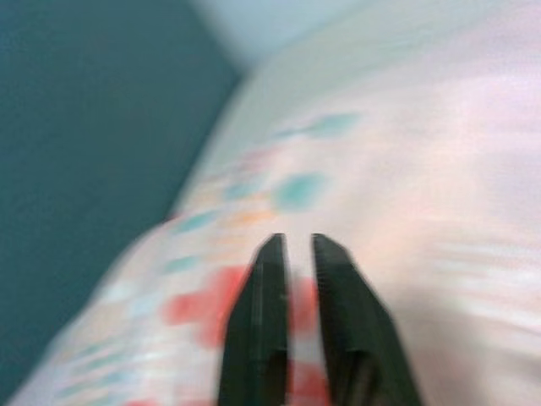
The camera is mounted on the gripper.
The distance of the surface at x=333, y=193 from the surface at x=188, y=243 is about 3.9 inches.
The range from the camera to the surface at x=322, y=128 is 8.4 inches.
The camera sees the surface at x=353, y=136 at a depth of 7.5 inches.
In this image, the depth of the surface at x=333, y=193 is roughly 6.7 inches.
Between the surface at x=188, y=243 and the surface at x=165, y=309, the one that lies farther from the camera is the surface at x=188, y=243.
